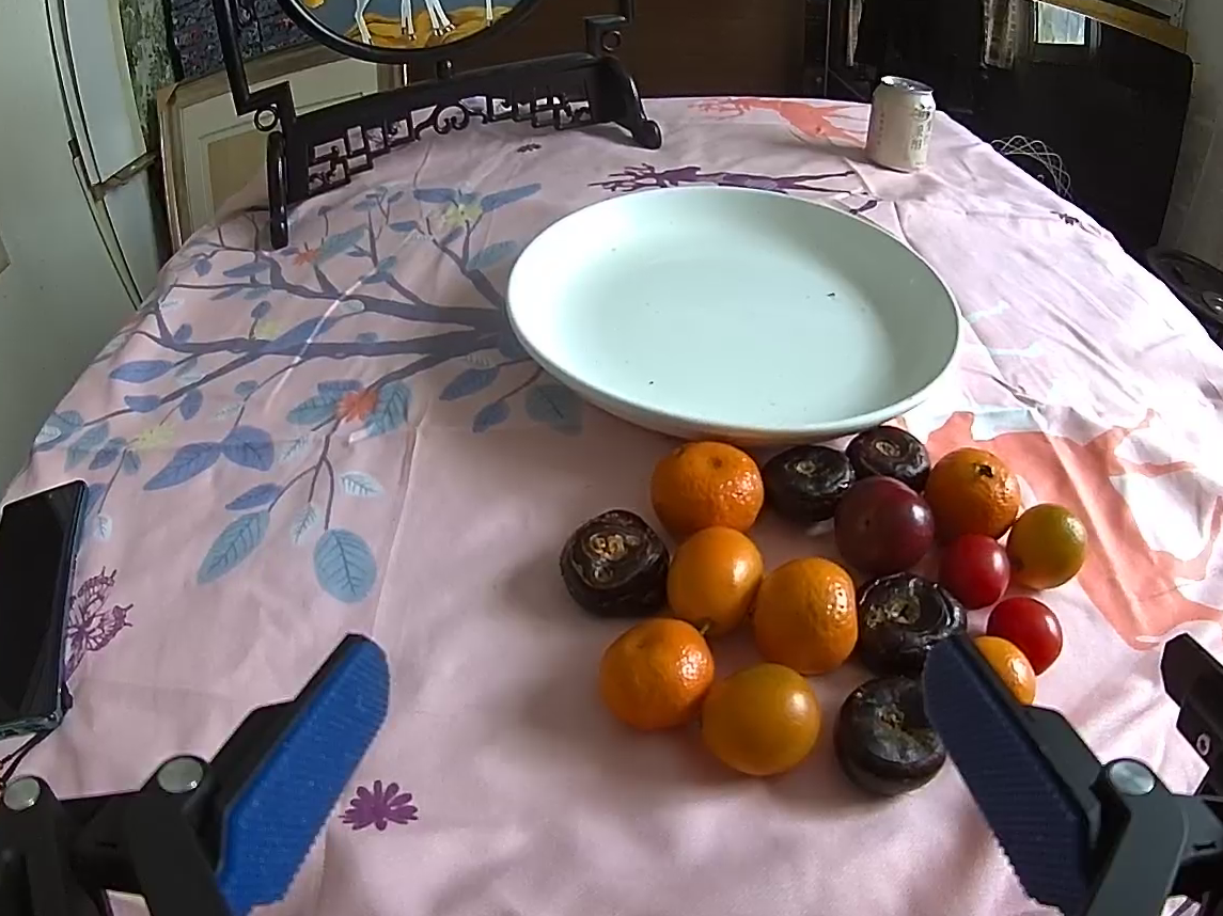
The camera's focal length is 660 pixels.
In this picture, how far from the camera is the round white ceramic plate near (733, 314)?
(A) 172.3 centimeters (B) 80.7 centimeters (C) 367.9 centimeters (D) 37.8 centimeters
(D)
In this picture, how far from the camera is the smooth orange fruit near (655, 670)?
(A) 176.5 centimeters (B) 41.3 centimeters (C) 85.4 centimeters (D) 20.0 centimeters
(D)
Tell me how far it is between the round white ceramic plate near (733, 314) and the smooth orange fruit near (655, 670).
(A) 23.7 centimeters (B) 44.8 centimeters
(A)
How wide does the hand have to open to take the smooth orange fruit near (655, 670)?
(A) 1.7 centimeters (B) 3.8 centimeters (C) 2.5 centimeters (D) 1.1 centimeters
(B)
